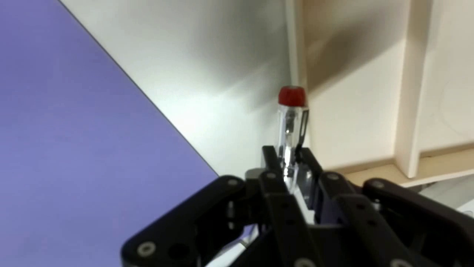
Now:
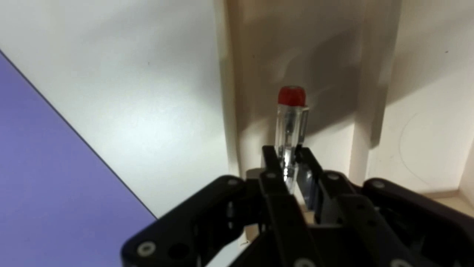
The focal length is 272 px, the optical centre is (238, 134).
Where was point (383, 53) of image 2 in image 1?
[425, 24]
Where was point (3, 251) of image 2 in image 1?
[104, 224]
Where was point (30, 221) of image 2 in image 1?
[126, 196]
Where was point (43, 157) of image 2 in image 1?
[138, 140]
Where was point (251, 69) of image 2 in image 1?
[310, 49]
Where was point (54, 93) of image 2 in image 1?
[149, 85]
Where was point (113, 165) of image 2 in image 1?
[194, 143]
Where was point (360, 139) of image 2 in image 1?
[404, 101]
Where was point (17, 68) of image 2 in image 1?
[120, 67]
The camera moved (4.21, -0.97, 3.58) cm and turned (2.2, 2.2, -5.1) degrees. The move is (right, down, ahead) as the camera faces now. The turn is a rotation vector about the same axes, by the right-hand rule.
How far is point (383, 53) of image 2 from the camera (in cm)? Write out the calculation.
Match in image 1: (425, 24)
Lens distortion: small
With the camera's turn undone = (425, 24) rotated by (-2.2, -2.2, 5.1) degrees = (416, 54)
Shift in x = 416 − 383 = 33 px
Pixels from centre = 416 − 238 = 178 px
Depth = (focal length × move right − pixels from centre × move ahead) ÷ shift = (272 × 4.21 − 178 × 3.58) ÷ 33 = (1145.12 − 637.24) ÷ 33 = 507.88 ÷ 33 = 15.4 cm
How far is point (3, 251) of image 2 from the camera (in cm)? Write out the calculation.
Match in image 1: (104, 224)
Lens distortion: small
With the camera's turn undone = (104, 224) rotated by (-2.2, -2.2, 5.1) degrees = (81, 224)
Shift in x = 81 − 3 = 78 px
Pixels from centre = 81 − 238 = -157 px
Depth = (focal length × move right − pixels from centre × move ahead) ÷ shift = (272 × 4.21 − (-157) × 3.58) ÷ 78 = (1145.12 − (-562.06)) ÷ 78 = 1707.18 ÷ 78 = 21.9 cm
